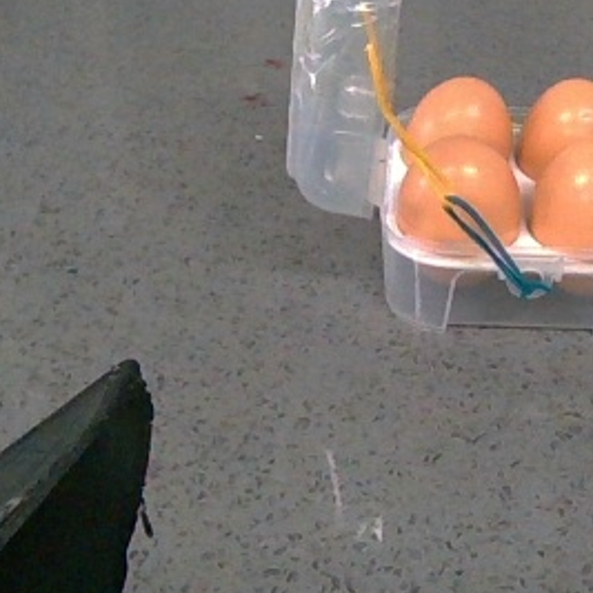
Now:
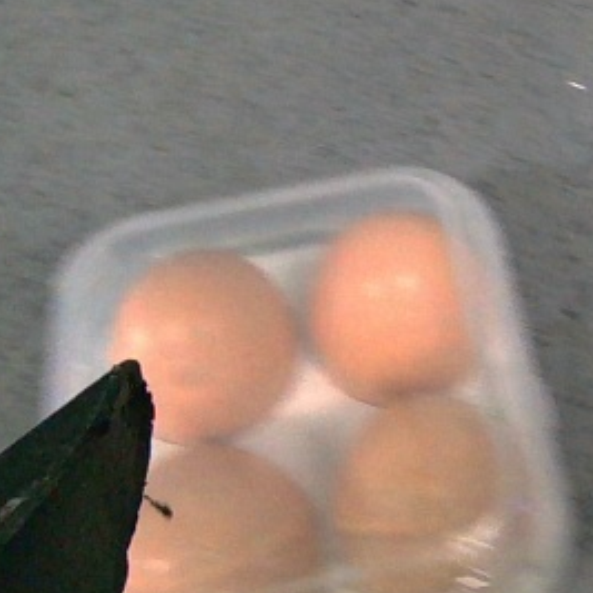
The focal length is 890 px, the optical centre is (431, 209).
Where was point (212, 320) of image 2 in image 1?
[476, 102]
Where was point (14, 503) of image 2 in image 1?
on the gripper
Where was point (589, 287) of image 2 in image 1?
out of view
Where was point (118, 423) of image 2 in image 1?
on the gripper
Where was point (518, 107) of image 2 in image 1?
out of view
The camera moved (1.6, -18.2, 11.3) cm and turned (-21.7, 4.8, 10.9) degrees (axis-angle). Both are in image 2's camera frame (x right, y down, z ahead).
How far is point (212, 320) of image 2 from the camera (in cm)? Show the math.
Same point in image 1: (476, 102)
Lens distortion: small
Corrected for the turn = (476, 102) rotated by (21.7, -4.8, -10.9) degrees = (343, -274)
Shift in y = -274 - 320 = -594 px
Pixels from centre = -274 - 209 = -483 px
Depth = (focal length * move down - pixels from centre * move ahead) / shift = (890 * (-18.2) - (-483) * 11.3) / (-594) = (-16198 - (-5457.9)) / (-594) = -10740.1 / (-594) = 18.1 cm
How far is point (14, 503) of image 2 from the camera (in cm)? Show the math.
Same point in image 1: it moves with the camera, so can't triangulate
Estimated depth ≈ 7.5 cm
